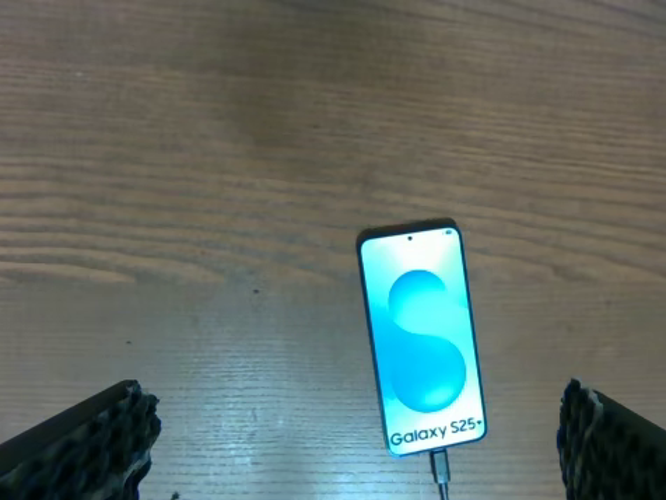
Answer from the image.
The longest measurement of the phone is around 15.9 cm.
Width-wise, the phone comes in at 7.4 cm.
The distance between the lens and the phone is 31.9 cm.
